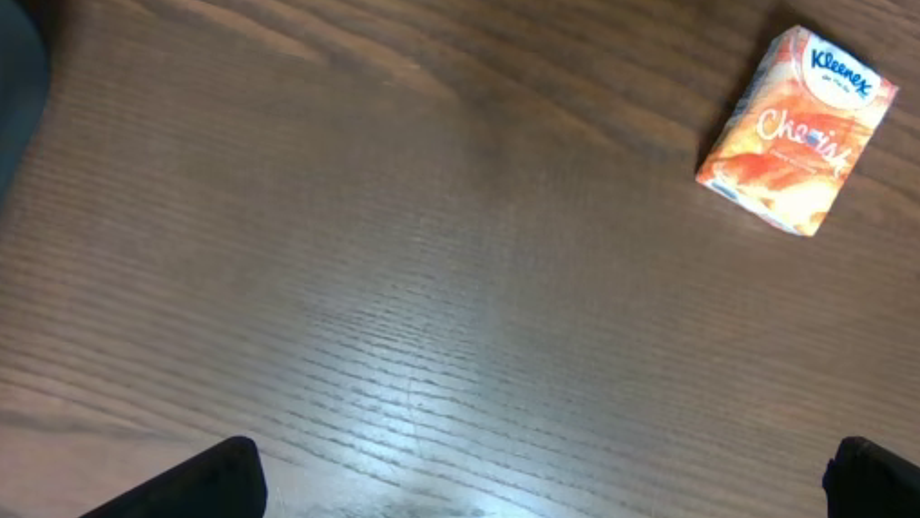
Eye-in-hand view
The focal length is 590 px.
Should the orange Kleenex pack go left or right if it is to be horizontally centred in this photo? left
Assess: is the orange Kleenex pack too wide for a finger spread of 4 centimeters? Yes
